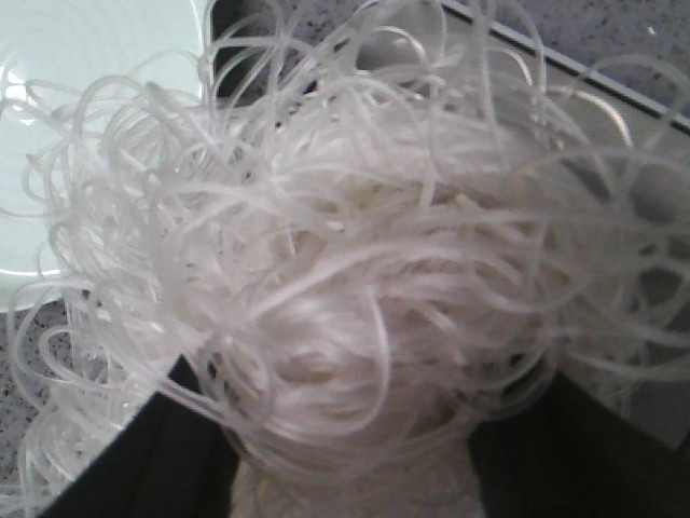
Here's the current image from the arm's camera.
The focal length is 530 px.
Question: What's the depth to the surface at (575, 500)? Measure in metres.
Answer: 0.072 metres

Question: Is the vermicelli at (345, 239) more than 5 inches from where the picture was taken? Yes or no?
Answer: No

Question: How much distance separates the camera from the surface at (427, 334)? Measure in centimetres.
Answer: 8.7 centimetres

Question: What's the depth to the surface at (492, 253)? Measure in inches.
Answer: 3.6 inches

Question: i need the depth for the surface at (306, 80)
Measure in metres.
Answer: 0.144 metres

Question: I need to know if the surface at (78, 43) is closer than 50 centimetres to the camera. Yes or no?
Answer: Yes

